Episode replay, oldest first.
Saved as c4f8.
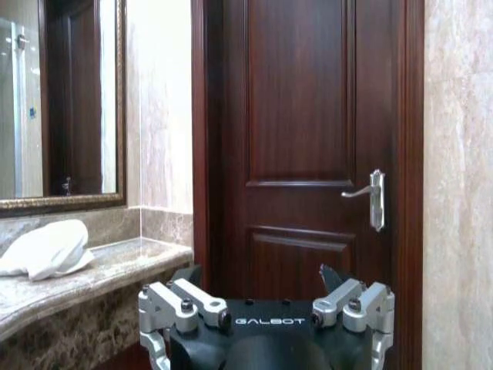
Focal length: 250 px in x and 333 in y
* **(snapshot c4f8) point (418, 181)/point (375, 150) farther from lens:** Point (375, 150)
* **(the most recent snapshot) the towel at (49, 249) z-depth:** 29.4 in
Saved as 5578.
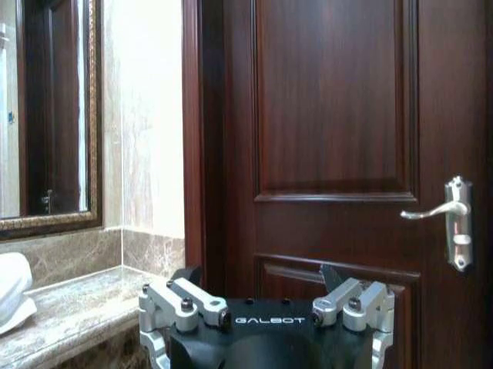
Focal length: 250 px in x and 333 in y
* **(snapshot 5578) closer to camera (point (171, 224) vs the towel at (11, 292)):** The towel at (11, 292)
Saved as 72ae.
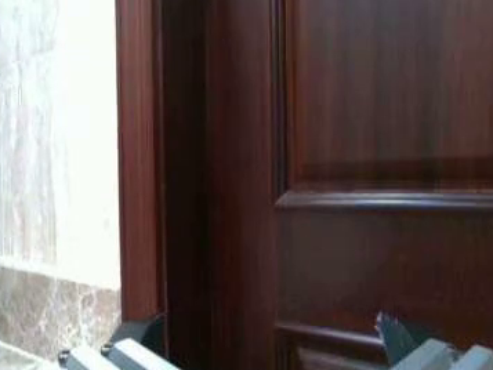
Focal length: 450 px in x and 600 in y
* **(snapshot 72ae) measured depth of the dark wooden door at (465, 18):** 18.8 in
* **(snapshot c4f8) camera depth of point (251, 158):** 40.2 in
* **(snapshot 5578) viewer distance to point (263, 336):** 4.2 in
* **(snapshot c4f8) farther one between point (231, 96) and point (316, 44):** Point (231, 96)
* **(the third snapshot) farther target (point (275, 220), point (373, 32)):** Point (275, 220)
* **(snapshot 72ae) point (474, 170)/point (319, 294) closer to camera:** Point (474, 170)
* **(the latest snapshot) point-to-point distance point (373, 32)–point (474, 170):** 6.6 in
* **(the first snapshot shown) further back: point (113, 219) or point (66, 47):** Point (66, 47)
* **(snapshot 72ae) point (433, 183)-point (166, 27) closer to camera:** Point (433, 183)
